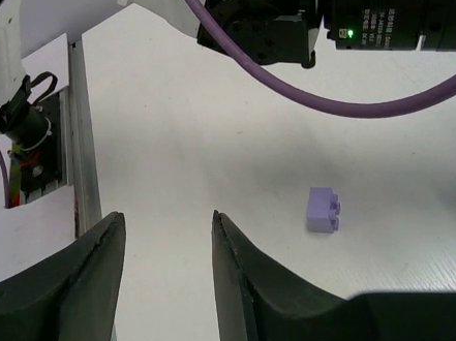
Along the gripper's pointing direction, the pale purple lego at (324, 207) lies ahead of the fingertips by 12.7 cm.
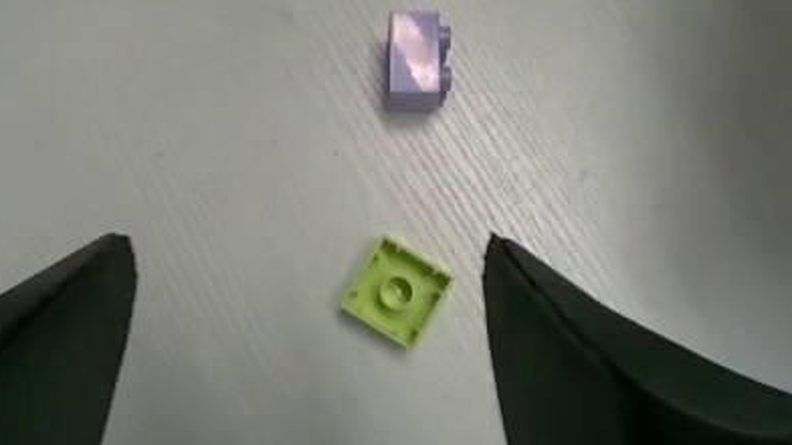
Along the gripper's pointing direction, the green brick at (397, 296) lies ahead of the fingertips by 7.4 cm.
